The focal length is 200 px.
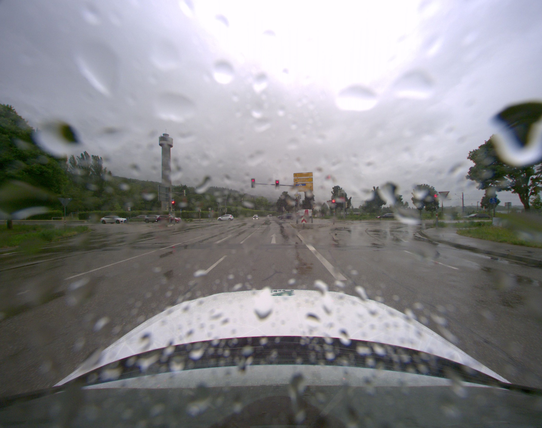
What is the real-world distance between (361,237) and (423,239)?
12.2 feet

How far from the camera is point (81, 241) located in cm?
1858

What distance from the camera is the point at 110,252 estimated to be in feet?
27.3

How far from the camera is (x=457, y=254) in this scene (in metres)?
7.75

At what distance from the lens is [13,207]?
1002 inches

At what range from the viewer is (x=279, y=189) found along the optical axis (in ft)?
92.2

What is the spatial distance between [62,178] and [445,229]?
3705 cm

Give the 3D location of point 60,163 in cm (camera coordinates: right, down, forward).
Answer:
(-2365, -536, 2240)

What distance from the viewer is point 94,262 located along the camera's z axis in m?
6.67

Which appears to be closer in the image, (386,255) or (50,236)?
(386,255)

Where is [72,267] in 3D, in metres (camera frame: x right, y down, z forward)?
(-6.09, 1.62, 6.11)

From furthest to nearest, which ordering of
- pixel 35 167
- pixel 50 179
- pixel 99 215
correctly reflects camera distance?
pixel 99 215 → pixel 50 179 → pixel 35 167

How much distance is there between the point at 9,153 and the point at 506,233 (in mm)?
36862

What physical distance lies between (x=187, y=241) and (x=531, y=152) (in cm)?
2757

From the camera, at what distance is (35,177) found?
18.4 meters

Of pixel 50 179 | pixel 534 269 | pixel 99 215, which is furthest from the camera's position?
pixel 99 215

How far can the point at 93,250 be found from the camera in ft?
29.8

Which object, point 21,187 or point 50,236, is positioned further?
point 21,187

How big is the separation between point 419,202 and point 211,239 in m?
59.7

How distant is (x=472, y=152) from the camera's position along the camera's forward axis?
20.3 m

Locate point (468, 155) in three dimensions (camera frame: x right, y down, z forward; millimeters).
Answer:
(19300, -5632, 20233)

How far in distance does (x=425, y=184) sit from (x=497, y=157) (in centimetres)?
3889

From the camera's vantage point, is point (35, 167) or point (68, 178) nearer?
point (35, 167)
